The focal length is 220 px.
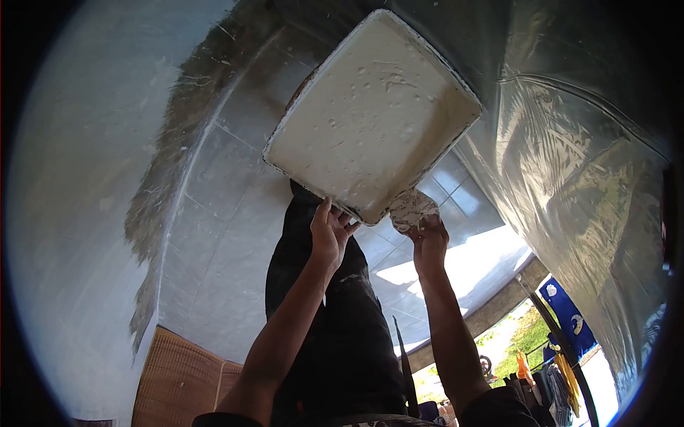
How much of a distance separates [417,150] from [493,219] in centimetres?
108.2

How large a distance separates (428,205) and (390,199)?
0.267 feet

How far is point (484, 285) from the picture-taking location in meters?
1.509

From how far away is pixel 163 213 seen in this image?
765mm

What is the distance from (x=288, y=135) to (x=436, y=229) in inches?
13.52

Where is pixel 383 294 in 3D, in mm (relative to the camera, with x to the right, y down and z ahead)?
(284, 512, 1404)

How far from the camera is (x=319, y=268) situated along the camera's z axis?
1.159 feet

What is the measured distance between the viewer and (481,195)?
1.050 metres

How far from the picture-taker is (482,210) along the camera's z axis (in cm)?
110.2

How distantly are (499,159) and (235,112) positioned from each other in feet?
3.120

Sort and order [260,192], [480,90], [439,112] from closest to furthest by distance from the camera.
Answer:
[480,90] < [439,112] < [260,192]

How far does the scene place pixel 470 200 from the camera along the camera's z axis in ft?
3.516

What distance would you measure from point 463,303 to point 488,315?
0.357 m

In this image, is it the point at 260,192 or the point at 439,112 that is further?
the point at 260,192

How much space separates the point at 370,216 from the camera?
476 millimetres

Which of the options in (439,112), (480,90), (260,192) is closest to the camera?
(480,90)

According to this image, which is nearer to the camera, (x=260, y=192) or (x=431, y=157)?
(x=431, y=157)

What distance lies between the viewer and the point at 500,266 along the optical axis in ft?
4.845

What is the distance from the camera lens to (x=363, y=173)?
0.423m

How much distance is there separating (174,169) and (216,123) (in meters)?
0.269

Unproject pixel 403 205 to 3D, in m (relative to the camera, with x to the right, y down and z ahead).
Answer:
(0.127, -0.028, 0.434)

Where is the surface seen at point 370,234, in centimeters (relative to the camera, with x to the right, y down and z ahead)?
(15.2, 8.1, 114.0)
